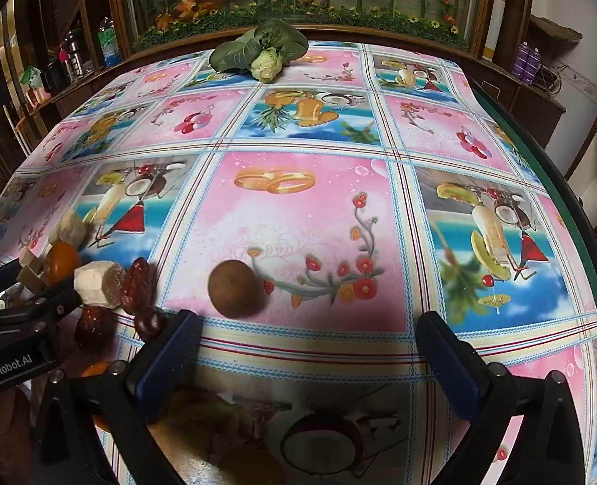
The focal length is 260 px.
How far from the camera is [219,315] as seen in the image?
0.114 meters

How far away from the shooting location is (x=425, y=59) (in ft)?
1.056

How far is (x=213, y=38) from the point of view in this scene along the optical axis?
0.826 m

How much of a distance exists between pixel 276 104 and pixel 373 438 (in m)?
0.279

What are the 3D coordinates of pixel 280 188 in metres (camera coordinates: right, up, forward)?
(-0.012, 0.034, 0.161)

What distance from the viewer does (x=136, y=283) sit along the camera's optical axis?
0.108m

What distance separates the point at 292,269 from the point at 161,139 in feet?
0.624

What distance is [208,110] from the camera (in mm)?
238

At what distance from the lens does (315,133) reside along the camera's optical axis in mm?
200

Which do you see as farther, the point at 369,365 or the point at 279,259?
the point at 279,259

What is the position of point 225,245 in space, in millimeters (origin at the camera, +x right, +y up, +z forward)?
(-40, -1, 137)

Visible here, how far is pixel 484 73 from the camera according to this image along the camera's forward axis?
74.5 centimetres

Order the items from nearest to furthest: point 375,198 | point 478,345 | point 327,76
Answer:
point 478,345 < point 375,198 < point 327,76

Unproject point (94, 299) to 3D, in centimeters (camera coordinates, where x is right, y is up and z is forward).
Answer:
(-10.5, -2.9, 9.9)

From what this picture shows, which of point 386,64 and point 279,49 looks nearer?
point 279,49

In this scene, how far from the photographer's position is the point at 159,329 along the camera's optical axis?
94 millimetres

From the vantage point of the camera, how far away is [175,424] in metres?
0.082

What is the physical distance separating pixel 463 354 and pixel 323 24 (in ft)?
4.054

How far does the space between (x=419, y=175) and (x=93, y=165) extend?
12.21 inches

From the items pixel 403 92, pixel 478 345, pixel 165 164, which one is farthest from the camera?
pixel 403 92

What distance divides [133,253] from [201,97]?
0.758 feet

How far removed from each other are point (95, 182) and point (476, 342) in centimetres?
31.2

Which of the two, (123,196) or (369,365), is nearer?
(369,365)
